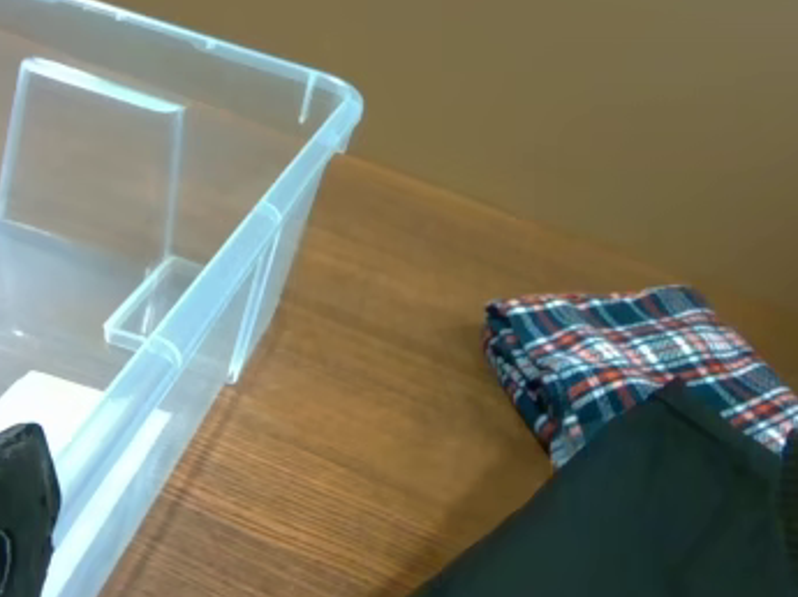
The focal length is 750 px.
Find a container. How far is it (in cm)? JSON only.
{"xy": [12, 167], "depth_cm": 41.4}
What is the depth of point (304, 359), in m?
0.400
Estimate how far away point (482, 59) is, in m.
0.597
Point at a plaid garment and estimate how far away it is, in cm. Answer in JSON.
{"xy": [588, 352], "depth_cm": 40.5}
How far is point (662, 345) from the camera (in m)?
0.435
